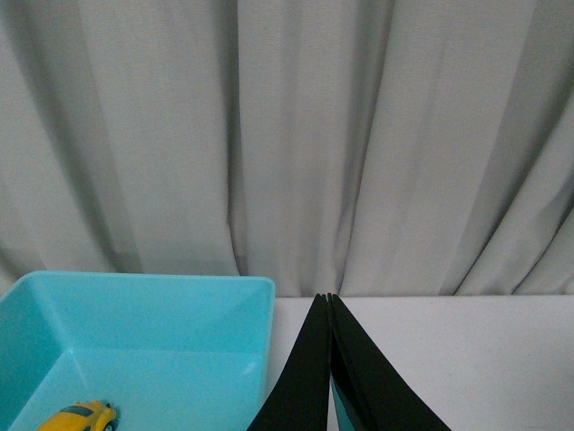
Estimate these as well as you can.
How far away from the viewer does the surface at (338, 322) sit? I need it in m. Around 0.083 m.
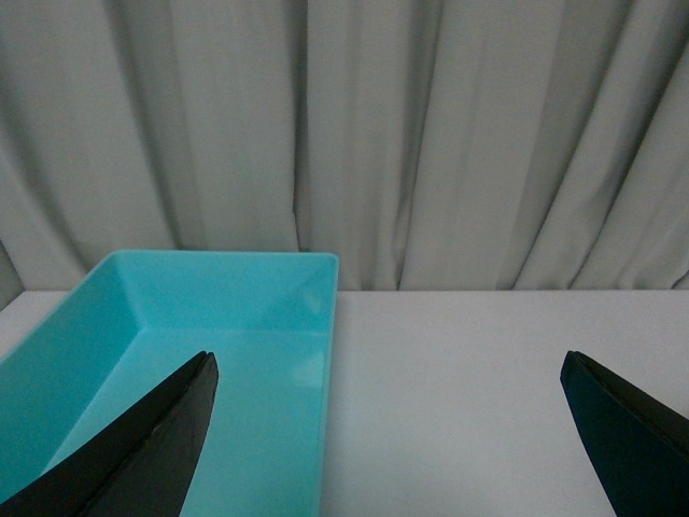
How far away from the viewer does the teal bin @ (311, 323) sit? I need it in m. Around 0.471 m.
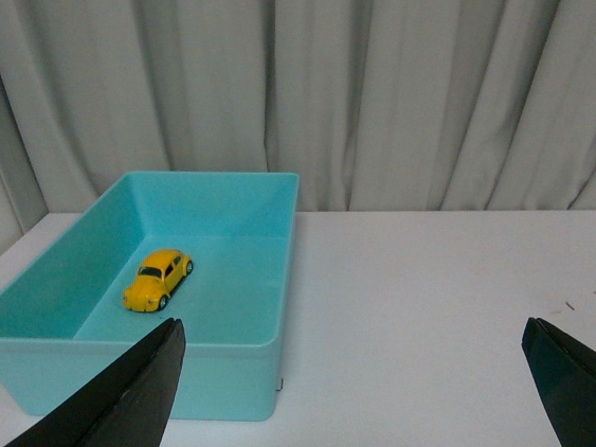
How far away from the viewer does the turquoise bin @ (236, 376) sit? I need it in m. Around 0.315 m.
